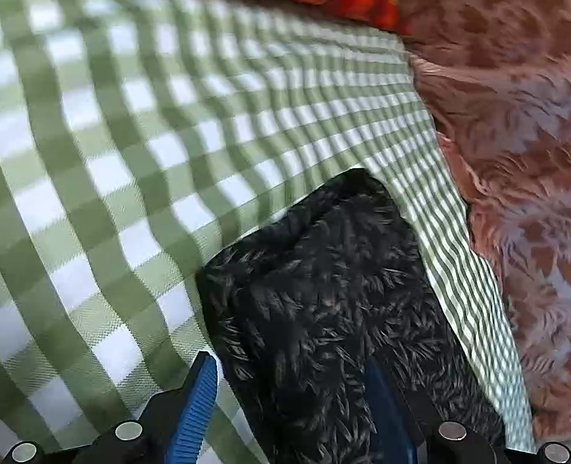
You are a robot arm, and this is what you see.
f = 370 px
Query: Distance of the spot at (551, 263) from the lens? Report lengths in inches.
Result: 19.0 inches
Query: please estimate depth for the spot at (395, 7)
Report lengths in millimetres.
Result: 400 millimetres
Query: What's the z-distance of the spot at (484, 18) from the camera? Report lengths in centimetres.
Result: 40.3 centimetres
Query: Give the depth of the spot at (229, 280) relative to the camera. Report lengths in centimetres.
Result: 14.3 centimetres
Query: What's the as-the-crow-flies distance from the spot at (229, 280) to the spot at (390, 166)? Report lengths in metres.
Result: 0.241 metres
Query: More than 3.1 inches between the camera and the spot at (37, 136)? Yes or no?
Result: Yes
